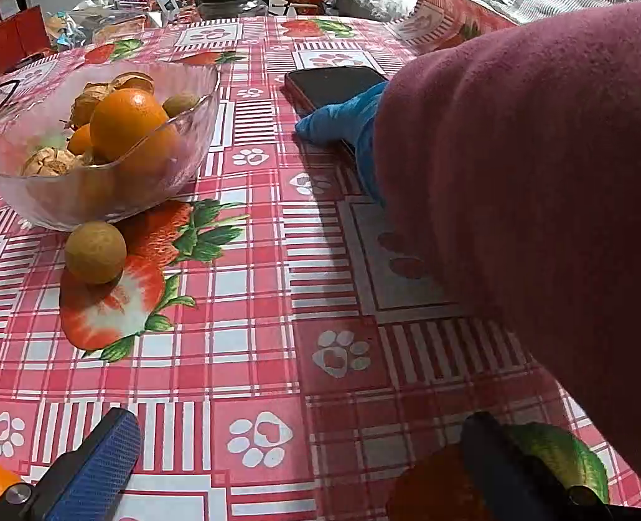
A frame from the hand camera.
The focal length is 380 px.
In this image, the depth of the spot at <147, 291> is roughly 13.9 cm.
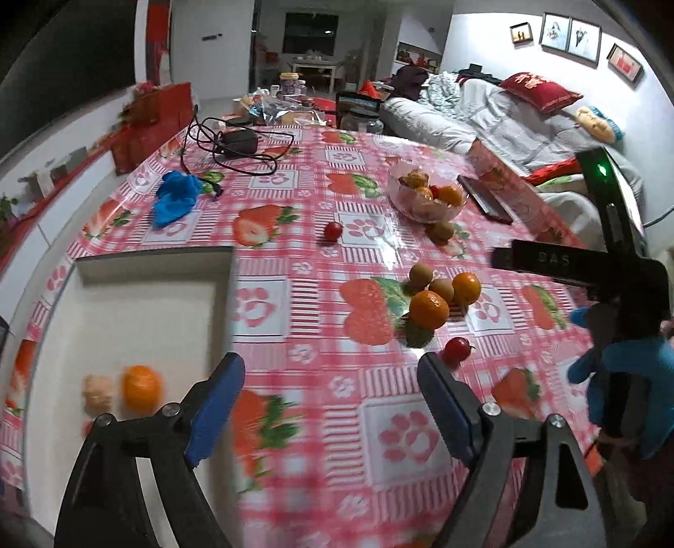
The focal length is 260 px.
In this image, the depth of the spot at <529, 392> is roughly 19.1 cm.
